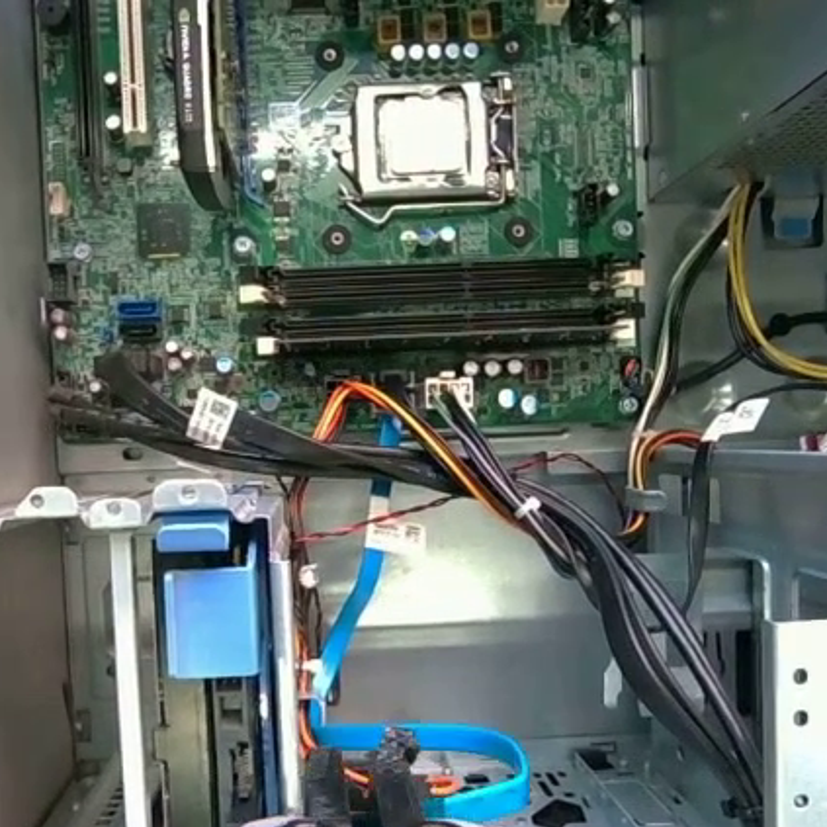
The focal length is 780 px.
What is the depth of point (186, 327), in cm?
31.9
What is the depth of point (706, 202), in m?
0.32
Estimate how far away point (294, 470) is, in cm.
26.6
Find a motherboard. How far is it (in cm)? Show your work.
Location: (307, 194)
Endpoints: (47, 215), (636, 215)
Apparent size = 636 - 47 = 589 px
Actual size: about 24.1 cm
Depth = focal length * actual size / apparent size = 780 * 24.1 / 589 = 31.9 cm
